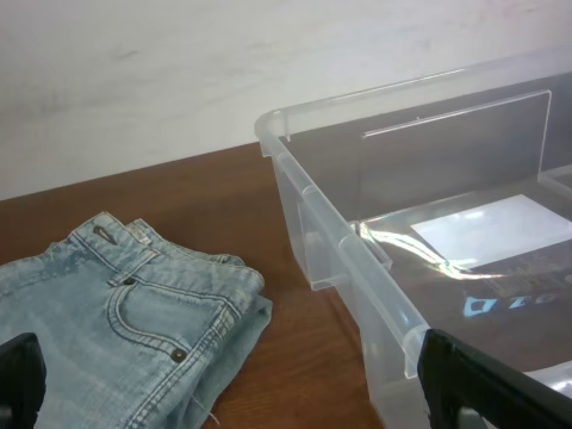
Relative to the container at (443, 171), the gripper is on the left.
direction to move the container at (443, 171) to reach the blue jeans at (144, 310), left or right: left
Along the image's vertical axis, the blue jeans at (144, 310) is displaced from the container at (443, 171) in this direction: down.
